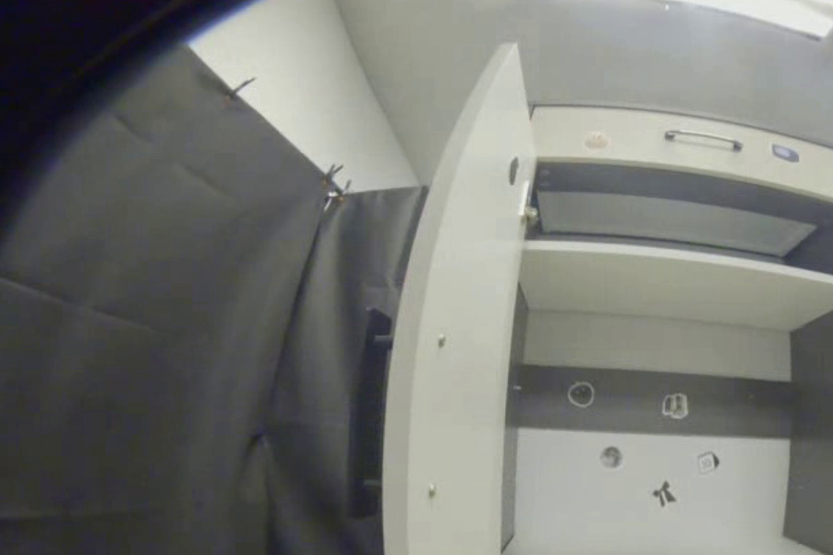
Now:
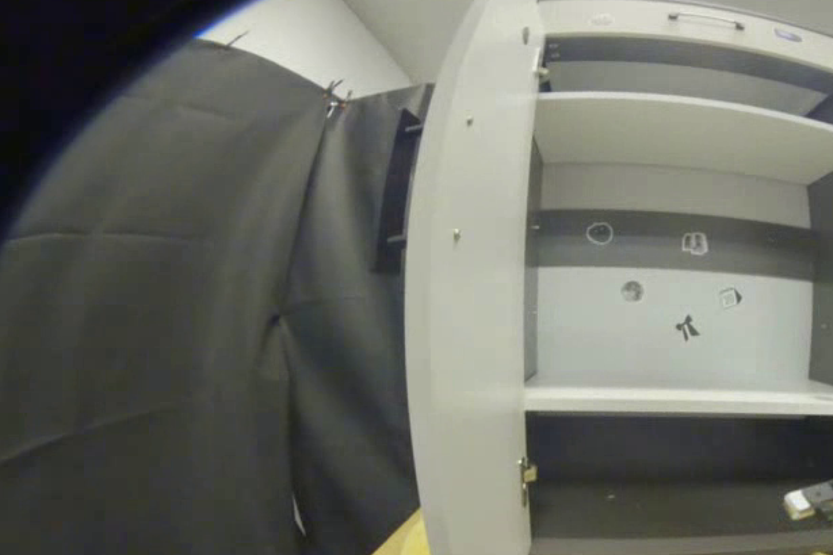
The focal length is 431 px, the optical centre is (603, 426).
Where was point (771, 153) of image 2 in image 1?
[756, 306]
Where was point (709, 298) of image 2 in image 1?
[686, 463]
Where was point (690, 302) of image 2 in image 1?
[667, 468]
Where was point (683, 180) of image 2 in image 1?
[666, 334]
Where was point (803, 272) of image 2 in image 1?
[782, 430]
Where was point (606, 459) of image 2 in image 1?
out of view
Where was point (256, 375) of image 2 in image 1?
[238, 490]
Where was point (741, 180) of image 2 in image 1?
[724, 332]
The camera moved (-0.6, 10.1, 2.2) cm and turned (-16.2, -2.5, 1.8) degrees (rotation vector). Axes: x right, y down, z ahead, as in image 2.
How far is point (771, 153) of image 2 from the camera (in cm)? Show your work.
Same point in image 1: (756, 306)
Lens distortion: too large to triangulate
Depth: about 52.8 cm
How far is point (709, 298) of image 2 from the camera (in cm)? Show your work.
Same point in image 1: (686, 463)
Lens distortion: too large to triangulate
Depth: about 69.9 cm
